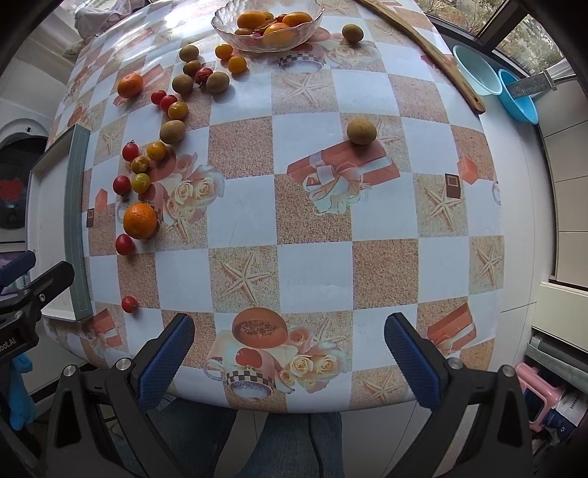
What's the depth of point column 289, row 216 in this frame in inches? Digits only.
7.8
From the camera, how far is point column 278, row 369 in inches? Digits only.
7.9
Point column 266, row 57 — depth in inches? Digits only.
7.5
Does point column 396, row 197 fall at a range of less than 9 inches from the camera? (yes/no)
yes
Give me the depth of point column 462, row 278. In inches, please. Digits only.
7.2
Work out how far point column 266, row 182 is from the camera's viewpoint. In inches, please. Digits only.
7.8
